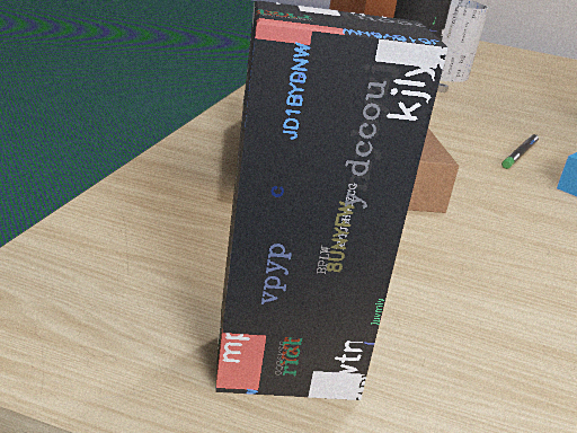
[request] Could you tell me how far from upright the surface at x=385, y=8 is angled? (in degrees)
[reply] 0
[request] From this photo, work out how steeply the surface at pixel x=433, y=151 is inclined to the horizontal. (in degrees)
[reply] 0
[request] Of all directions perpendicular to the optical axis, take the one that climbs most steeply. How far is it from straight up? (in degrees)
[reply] 27
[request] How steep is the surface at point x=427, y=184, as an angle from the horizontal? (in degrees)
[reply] 90
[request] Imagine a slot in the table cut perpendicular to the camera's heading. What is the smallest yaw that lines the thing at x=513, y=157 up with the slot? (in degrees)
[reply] 57
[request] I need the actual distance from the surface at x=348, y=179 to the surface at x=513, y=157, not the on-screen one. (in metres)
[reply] 0.367
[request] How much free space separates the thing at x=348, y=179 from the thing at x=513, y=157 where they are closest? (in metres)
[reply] 0.299
